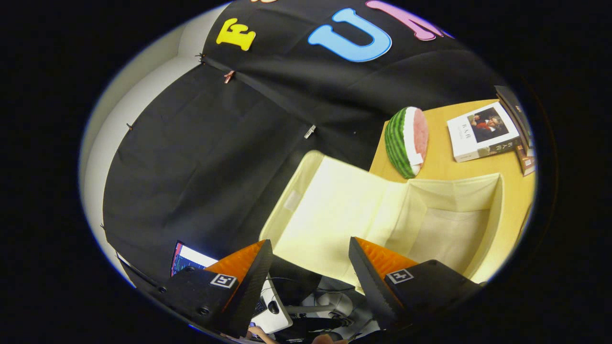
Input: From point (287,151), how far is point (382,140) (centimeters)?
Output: 52.5 centimeters
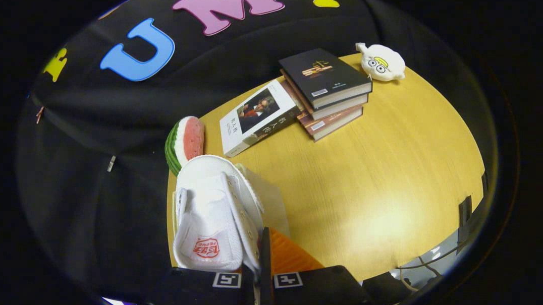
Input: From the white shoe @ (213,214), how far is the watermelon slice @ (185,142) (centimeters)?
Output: 43.9 centimeters
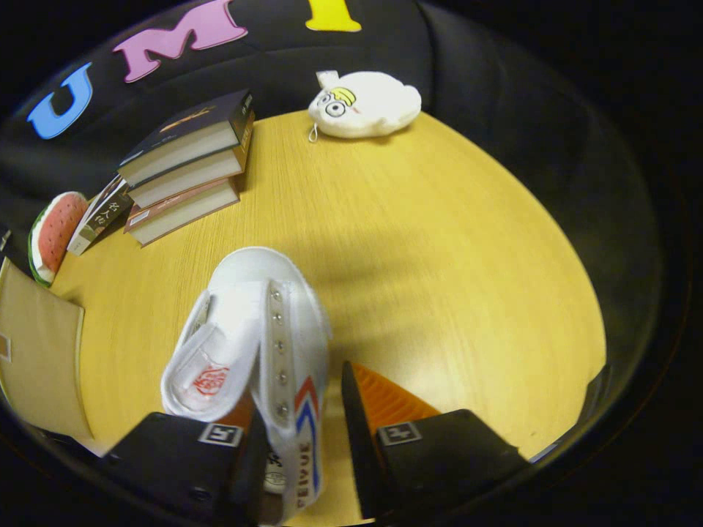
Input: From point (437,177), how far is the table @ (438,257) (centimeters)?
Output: 13.9 centimeters
